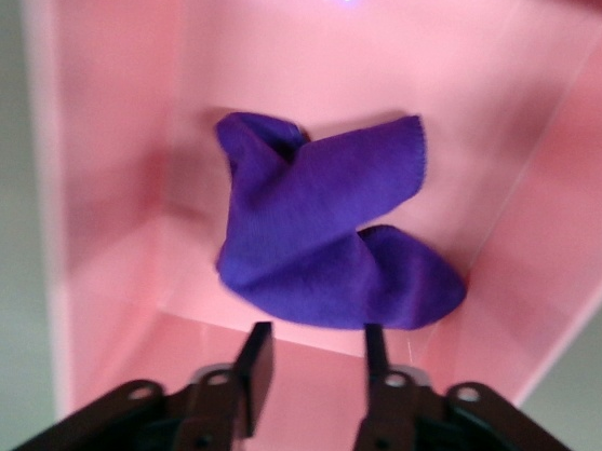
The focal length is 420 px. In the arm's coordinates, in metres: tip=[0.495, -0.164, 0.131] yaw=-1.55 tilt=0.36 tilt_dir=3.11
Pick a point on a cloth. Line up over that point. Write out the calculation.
Cloth: pixel (323, 242)
Spot straight below the gripper: (330, 235)
Error right in the image ≈ -0.004 m
Error up in the image ≈ -0.006 m
Image right, in the arm's axes = (cos(yaw), sin(yaw)) = (cos(-1.55), sin(-1.55)) = (0.021, -1.000)
Image up, in the arm's axes = (-sin(yaw), cos(yaw)) = (1.000, 0.021)
Move = error right × image right + error up × image up = -0.004 × (0.021, -1.000) + (-0.006) × (1.000, 0.021) = (-0.006, 0.004) m
Target = tip + move = (0.495, -0.164) + (-0.006, 0.004) = (0.489, -0.160) m
Length of the move = √((-0.006)² + 0.004²) = 0.007 m
Lined up before moving (within 0.02 m)? 0.007 < 0.02, so yes
